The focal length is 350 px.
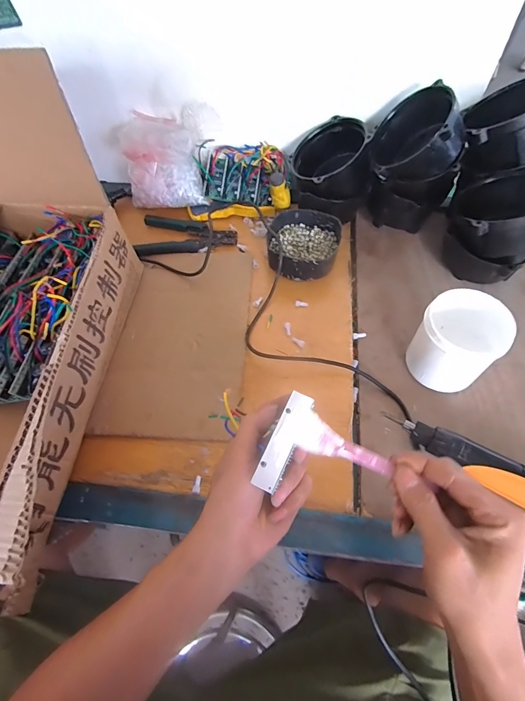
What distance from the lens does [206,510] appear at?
28.2 cm

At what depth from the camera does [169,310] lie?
0.556 meters

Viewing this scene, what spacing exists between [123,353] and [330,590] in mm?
883

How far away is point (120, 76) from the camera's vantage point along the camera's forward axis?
1.970 feet

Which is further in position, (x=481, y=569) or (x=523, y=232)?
(x=523, y=232)

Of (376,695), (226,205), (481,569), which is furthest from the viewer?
(226,205)

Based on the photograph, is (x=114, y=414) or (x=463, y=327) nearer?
(x=463, y=327)

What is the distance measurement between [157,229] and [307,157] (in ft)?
1.039

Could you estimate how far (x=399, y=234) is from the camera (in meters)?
0.644

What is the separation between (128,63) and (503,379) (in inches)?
30.25

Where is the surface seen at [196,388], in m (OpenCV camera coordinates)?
(-0.090, 0.053, 0.480)

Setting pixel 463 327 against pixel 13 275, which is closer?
pixel 463 327

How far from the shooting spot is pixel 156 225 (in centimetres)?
67.5

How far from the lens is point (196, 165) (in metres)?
0.664

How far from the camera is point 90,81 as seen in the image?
61.2cm

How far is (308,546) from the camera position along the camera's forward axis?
39.0 cm

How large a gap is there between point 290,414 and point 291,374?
212 mm

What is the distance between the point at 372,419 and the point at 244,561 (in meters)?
0.259

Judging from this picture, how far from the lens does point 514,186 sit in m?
0.515

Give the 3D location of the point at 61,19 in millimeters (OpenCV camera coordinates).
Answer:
(-322, -530, 558)

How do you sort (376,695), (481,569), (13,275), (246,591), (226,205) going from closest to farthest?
(481,569), (376,695), (13,275), (226,205), (246,591)

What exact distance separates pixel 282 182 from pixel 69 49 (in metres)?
0.422

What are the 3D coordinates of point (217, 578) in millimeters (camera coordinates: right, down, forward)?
(-35, 177, 270)
